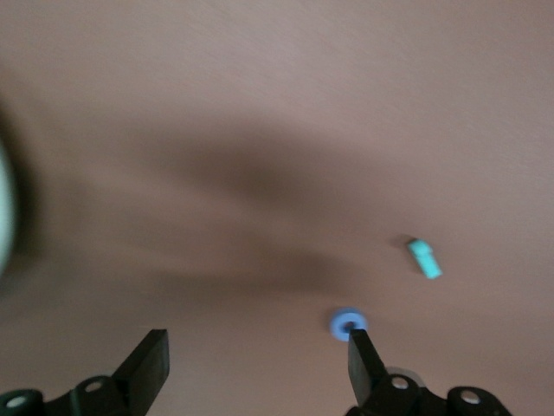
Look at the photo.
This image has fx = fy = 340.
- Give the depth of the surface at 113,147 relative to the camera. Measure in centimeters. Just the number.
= 20.0
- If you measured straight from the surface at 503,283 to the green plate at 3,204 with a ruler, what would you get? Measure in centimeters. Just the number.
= 32.7
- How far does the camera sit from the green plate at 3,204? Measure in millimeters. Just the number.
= 182
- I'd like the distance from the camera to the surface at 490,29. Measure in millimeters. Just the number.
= 188
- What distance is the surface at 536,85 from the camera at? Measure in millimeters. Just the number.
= 199
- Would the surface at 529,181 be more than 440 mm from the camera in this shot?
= no
